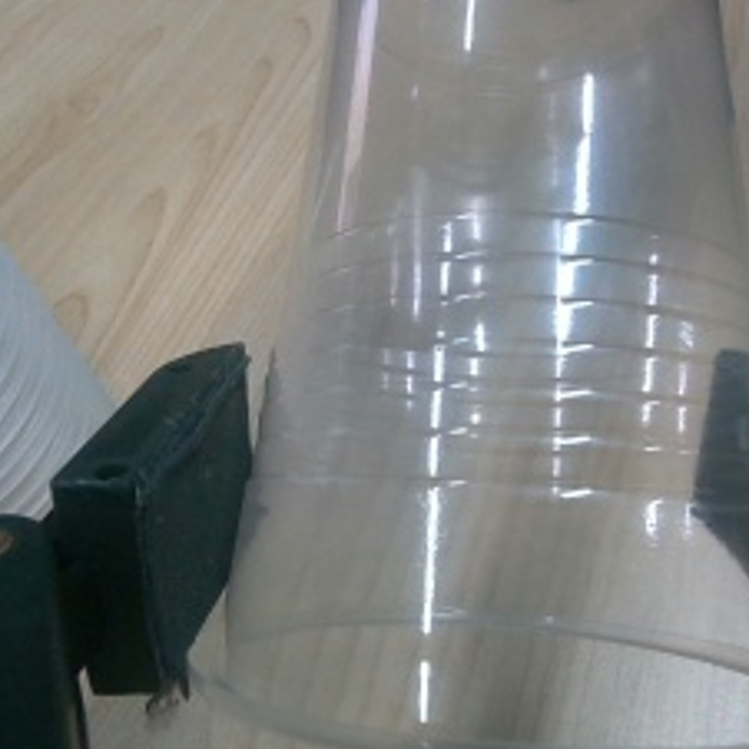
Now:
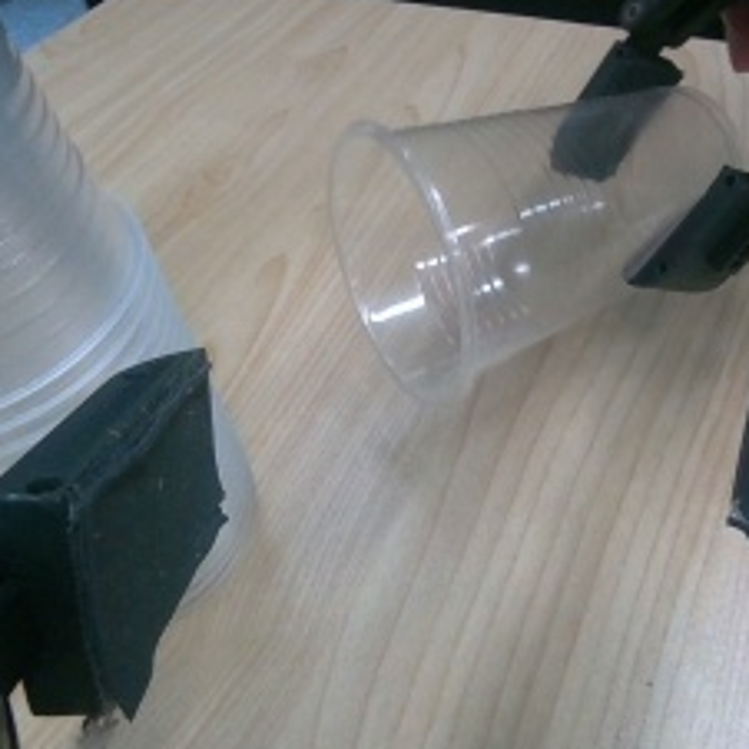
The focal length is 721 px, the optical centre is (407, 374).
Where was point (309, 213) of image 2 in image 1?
[191, 141]
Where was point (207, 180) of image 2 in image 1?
[72, 108]
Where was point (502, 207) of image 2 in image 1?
moved
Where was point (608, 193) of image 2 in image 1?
moved
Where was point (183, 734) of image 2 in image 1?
hidden
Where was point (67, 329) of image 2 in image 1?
out of view
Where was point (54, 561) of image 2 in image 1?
on the gripper
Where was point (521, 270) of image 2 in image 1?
moved
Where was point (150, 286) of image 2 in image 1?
out of view
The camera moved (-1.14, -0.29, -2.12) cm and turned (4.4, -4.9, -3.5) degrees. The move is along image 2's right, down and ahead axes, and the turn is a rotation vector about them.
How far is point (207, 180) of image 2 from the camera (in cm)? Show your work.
In image 1: (72, 108)
Lens distortion: small
Corrected for the turn = (72, 108) rotated by (-4.4, 4.9, 3.5) degrees = (166, 160)
Parallax in x = 166 - 207 = -41 px
Pixels from centre = 166 - 407 = -241 px
Depth = (focal length * move right - pixels from centre * move ahead) / parallax = (721 * (-1.14) - (-241) * (-2.12)) / (-41) = (-821.94 - 510.92) / (-41) = -1332.86 / (-41) = 32.5 cm
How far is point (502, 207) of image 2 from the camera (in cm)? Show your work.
In image 1: it moved, so can't triangulate
Depth ≈ 15.7 cm
